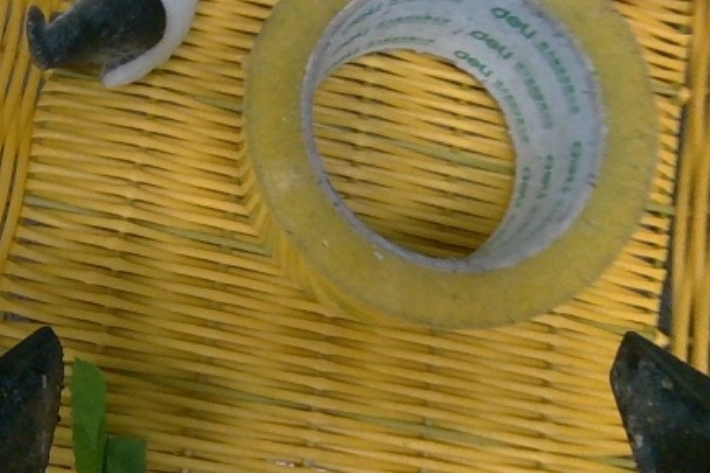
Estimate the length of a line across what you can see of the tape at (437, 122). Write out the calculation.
True span: about 10.8 cm
Opposite edges: (244, 122), (656, 122)
Span in the image = 656 - 244 = 412 px
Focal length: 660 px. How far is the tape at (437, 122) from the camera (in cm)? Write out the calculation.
Depth = focal length * true span / span in the image = 660 * 10.8 / 412 = 17.3 cm
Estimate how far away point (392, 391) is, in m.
0.20
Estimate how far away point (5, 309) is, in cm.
19.4
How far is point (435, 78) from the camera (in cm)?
22.2
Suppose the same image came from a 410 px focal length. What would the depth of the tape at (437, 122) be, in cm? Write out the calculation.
Depth = focal length * true span / span in the image = 410 * 10.8 / 412 = 10.7 cm
